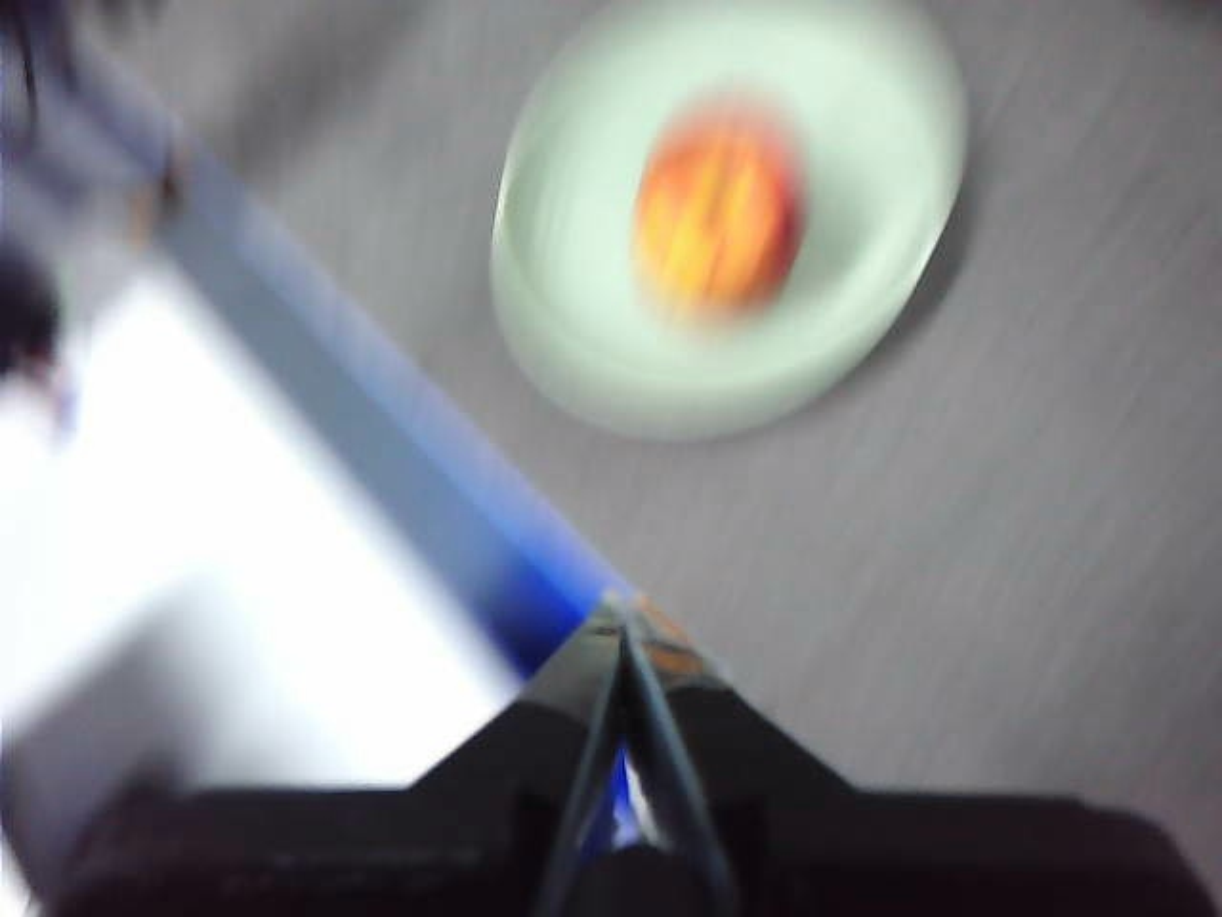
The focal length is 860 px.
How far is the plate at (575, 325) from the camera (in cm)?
39.7
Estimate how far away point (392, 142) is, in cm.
46.8
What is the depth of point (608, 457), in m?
0.38
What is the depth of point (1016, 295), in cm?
35.7
